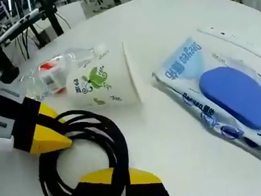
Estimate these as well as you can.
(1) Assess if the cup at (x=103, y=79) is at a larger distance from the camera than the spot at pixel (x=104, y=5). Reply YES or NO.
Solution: NO.
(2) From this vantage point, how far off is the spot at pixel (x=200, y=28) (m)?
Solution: 0.282 m.
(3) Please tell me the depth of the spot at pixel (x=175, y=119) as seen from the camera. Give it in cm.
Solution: 15.2 cm.
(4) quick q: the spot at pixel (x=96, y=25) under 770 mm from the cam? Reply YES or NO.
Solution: YES.
